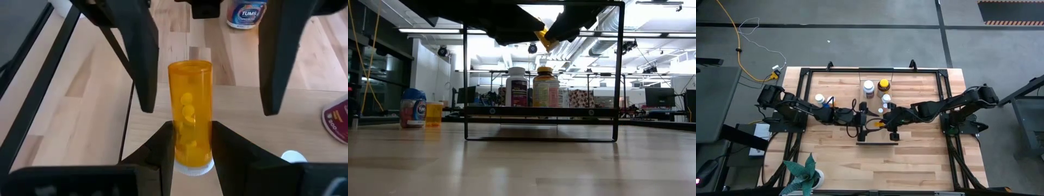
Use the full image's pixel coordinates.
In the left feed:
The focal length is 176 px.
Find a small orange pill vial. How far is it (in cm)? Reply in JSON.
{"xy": [189, 111], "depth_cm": 9.2}
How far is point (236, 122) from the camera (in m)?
0.236
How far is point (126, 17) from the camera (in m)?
0.075
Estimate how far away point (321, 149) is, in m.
0.222
